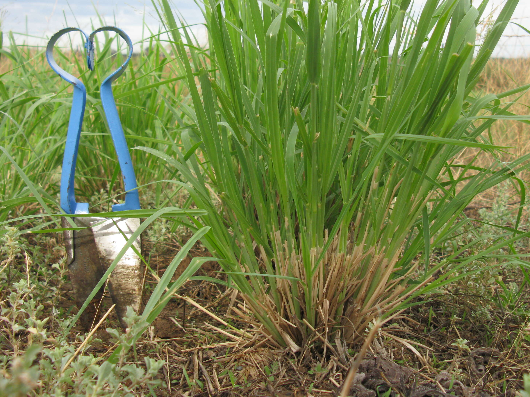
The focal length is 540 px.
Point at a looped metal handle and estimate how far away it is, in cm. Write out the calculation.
Location: (80, 117)
Edges: (83, 31), (87, 213)
Apparent size = √((87 - 83)² + (213 - 31)²) = 182 px
Actual size ≈ 19.6 cm
Depth = focal length · actual size / apparent size = 540 · 19.6 / 182 = 58.2 cm
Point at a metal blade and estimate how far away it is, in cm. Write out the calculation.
Location: (126, 264)
Edges: (113, 219), (125, 326)
Apparent size = √((125 - 113)² + (326 - 219)²) = 108 px
Actual size ≈ 11.5 cm
Depth = focal length · actual size / apparent size = 540 · 11.5 / 108 = 57.5 cm
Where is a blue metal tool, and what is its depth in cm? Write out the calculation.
Location: (99, 229)
Edges: (81, 31), (123, 324)
Apparent size = √((123 - 81)² + (324 - 31)²) = 296 px
Actual size ≈ 31.7 cm
Depth = focal length · actual size / apparent size = 540 · 31.7 / 296 = 57.8 cm
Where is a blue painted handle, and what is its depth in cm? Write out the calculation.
Location: (72, 125)
Edges: (69, 28), (72, 214)
Apparent size = √((72 - 69)² + (214 - 28)²) = 186 px
Actual size ≈ 20.0 cm
Depth = focal length · actual size / apparent size = 540 · 20.0 / 186 = 58.1 cm
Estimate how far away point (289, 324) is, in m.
0.482
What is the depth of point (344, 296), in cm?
49.2
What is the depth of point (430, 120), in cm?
45.5
